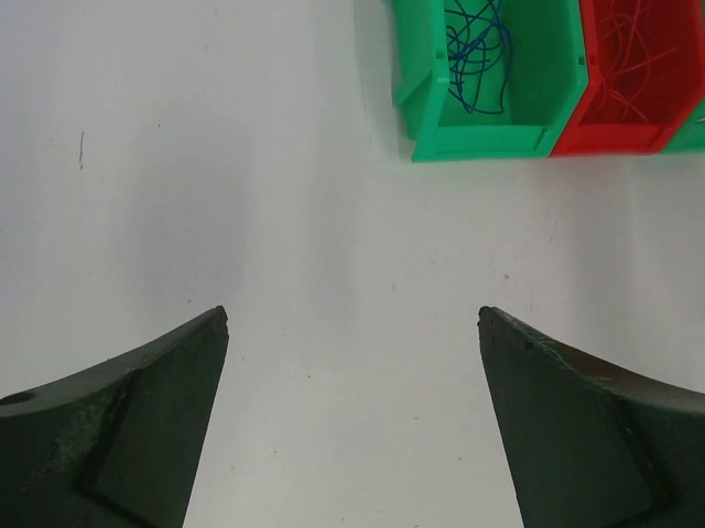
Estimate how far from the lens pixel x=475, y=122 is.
37 centimetres, roughly.
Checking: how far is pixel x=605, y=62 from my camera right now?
Looks like 41 centimetres.
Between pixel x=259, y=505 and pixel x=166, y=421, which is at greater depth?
I think pixel x=259, y=505.
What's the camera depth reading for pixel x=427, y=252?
Depth: 35 centimetres.
